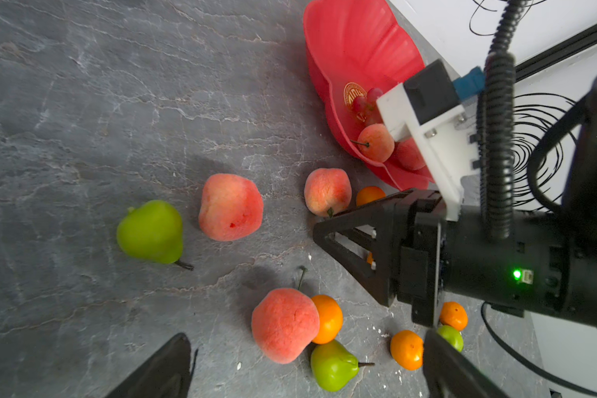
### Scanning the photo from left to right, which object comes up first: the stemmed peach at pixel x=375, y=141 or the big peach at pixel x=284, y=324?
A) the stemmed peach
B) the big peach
B

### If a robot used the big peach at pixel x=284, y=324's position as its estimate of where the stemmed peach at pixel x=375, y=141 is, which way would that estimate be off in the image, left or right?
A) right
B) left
B

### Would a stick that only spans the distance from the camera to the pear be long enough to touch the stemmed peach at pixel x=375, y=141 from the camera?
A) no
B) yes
A

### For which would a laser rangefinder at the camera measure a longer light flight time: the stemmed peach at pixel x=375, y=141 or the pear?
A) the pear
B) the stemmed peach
B

